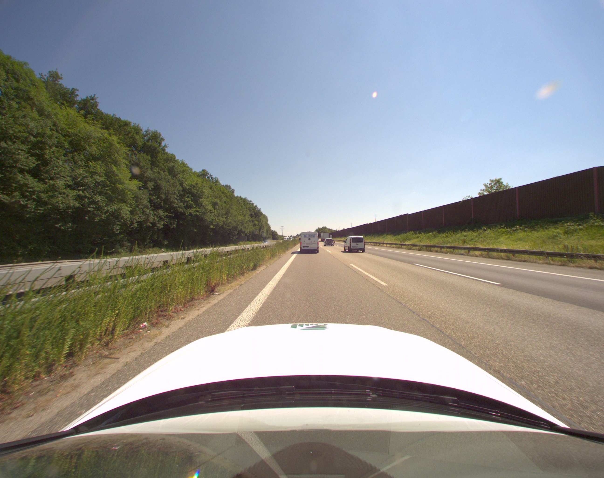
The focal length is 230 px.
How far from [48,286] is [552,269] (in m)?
16.2

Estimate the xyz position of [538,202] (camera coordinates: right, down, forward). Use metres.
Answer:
(21.36, -3.24, 20.78)

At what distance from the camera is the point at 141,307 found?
4.18 meters

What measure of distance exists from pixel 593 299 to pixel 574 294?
0.51 metres

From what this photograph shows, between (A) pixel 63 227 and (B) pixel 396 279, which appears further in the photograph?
(A) pixel 63 227

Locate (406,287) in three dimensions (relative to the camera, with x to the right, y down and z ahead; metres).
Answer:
(3.03, 1.50, 6.87)

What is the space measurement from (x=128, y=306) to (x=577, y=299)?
9.72m

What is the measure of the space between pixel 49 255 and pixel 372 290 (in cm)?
3243

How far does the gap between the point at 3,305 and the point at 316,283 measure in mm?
6473

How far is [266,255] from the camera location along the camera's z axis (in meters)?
15.3

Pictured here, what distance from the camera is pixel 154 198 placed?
36.7 meters

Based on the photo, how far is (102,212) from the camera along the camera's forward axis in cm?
2496

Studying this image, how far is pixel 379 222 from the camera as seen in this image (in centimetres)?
6416

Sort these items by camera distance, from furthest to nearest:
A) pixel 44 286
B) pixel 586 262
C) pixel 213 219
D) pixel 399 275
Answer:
1. pixel 213 219
2. pixel 586 262
3. pixel 399 275
4. pixel 44 286

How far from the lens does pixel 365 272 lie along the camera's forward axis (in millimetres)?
10278

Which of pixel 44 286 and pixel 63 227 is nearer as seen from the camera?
pixel 44 286

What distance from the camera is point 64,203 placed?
20.3m

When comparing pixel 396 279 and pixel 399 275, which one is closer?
pixel 396 279

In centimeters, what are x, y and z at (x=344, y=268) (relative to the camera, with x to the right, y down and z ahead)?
(194, 155, 1156)

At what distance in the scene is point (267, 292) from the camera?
6.55 m

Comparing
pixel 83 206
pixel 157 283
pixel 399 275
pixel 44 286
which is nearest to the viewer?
pixel 44 286

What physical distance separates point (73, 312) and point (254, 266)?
8.44m

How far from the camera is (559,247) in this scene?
41.0 feet
